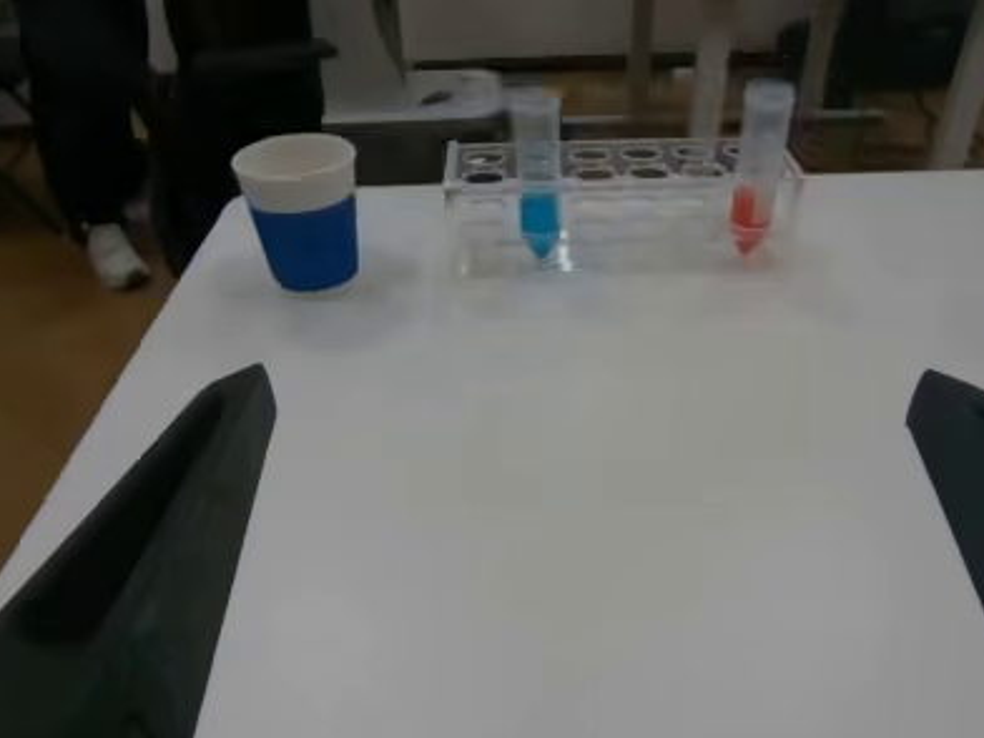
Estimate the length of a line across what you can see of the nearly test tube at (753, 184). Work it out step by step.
True size ≈ 11.3 cm
Edge pixels: (742, 251), (772, 78)
Size in the image = √((772 - 742)² + (251 - 78)²) = 176 px
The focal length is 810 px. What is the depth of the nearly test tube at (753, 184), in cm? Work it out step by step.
Depth = focal length × true size / size in the image = 810 × 11.3 / 176 = 52.0 cm
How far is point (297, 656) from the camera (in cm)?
33.6
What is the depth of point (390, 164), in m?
2.133
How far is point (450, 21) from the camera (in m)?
3.234
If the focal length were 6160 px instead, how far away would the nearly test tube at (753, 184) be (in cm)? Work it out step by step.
Depth = focal length × true size / size in the image = 6160 × 11.3 / 176 = 395.5 cm
